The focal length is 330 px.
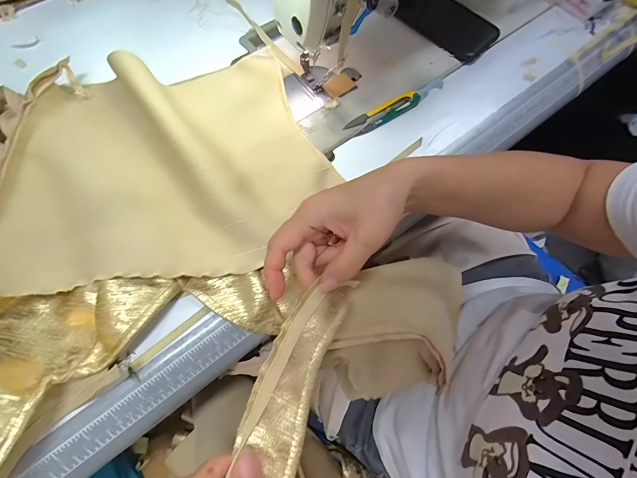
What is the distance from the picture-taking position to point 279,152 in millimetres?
370

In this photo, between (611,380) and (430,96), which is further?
(430,96)

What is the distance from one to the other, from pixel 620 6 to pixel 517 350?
0.52 metres

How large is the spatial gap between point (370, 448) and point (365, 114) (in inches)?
17.13

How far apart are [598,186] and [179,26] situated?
20.40 inches

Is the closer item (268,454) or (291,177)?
(268,454)

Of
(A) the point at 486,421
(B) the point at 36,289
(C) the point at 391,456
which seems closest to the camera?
(A) the point at 486,421

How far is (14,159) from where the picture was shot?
315 mm

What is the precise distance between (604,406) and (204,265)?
308mm

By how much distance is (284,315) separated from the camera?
32.8cm

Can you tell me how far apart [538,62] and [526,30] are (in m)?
0.06

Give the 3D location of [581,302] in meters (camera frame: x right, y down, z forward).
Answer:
(0.194, 0.047, 0.243)

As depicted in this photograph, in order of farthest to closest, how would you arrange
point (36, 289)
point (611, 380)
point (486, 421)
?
1. point (36, 289)
2. point (486, 421)
3. point (611, 380)

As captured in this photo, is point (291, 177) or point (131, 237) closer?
point (131, 237)

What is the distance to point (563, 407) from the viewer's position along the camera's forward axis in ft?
0.69

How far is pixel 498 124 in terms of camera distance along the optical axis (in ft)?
1.35

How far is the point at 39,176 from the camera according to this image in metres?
0.31

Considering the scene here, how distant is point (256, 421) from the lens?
0.739 ft

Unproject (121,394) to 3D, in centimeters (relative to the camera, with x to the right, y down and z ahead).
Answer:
(-17.2, 13.6, 28.9)

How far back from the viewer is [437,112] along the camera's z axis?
1.333 feet

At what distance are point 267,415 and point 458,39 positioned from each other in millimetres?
555

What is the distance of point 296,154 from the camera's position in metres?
0.37

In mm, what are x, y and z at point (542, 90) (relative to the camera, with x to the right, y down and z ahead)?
(294, -196, 434)
